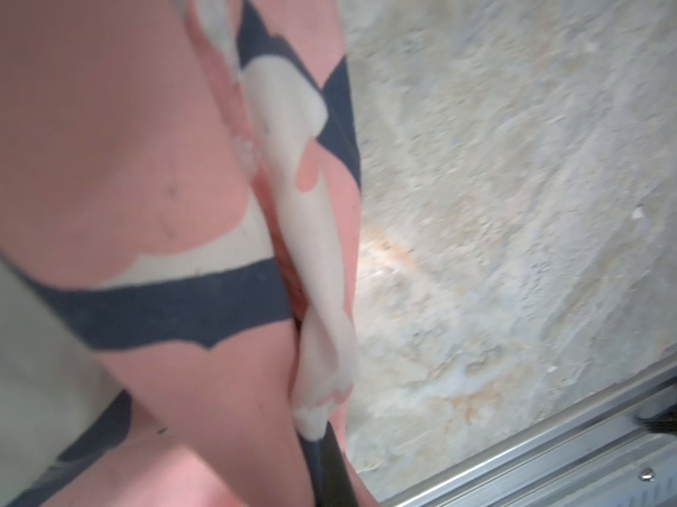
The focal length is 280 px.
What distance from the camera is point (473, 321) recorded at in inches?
5.64

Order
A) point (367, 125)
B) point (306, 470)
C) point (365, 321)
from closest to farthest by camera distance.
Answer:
point (306, 470) → point (367, 125) → point (365, 321)

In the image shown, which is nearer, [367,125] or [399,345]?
[367,125]

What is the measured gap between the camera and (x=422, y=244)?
12.3 centimetres

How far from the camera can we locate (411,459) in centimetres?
15.9

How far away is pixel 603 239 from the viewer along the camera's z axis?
15.3 centimetres

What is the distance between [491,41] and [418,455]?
0.596 ft

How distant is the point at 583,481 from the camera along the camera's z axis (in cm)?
20.8

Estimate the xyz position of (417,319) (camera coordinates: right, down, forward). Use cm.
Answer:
(3.5, 2.8, 13.2)

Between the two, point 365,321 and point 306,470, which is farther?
point 365,321

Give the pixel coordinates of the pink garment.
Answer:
(87, 131)

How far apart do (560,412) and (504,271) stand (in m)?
0.109

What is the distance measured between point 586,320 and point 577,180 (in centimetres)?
7.5

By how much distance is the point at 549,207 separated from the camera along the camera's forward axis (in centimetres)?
13.7

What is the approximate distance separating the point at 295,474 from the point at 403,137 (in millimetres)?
103

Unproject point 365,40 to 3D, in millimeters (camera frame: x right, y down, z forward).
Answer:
(8, -64, 95)

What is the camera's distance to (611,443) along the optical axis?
20.6 centimetres

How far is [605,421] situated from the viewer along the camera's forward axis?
0.646ft
